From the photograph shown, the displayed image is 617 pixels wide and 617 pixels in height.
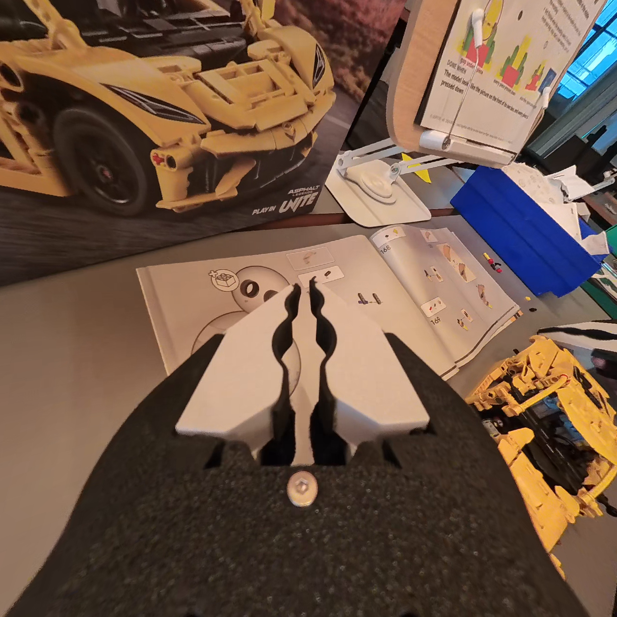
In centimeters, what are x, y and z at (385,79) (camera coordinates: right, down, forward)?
(111.3, -331.7, 374.4)

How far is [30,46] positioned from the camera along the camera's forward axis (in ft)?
0.329

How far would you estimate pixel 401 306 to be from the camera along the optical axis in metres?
0.283

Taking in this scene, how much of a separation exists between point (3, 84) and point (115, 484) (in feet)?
0.517

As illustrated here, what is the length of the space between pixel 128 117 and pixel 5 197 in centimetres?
7.2

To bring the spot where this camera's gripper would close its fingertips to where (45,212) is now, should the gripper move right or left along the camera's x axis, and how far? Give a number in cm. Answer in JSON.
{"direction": "left", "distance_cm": 14.7}

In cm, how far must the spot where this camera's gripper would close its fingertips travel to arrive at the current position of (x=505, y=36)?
33.6

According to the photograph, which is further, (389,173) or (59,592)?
(389,173)

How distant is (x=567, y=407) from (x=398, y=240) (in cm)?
24.0

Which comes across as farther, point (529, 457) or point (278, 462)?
point (529, 457)

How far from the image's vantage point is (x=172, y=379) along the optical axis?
0.253ft

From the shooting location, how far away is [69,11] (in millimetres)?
100

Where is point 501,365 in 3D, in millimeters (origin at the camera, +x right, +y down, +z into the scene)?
(235, 69, 315)

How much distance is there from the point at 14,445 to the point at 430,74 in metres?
0.393

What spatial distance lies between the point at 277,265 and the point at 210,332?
0.098m

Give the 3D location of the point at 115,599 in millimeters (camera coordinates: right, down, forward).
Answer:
(-28, 42, 38)

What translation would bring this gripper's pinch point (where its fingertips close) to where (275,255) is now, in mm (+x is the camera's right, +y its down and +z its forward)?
(-34, -41, 117)

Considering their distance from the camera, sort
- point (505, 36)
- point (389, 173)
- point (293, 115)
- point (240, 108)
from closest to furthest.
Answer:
point (240, 108), point (293, 115), point (505, 36), point (389, 173)

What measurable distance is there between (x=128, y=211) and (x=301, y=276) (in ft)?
0.494

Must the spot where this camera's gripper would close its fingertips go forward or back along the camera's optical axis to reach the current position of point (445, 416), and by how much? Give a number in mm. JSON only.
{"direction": "back", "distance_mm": 86}

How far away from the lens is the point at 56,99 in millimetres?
115

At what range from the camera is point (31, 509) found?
0.123 m

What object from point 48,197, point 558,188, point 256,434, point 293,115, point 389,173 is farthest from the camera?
point 558,188

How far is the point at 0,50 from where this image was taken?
97 millimetres

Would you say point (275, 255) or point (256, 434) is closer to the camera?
point (256, 434)

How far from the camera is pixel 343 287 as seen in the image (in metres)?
0.273

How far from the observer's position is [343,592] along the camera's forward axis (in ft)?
0.126
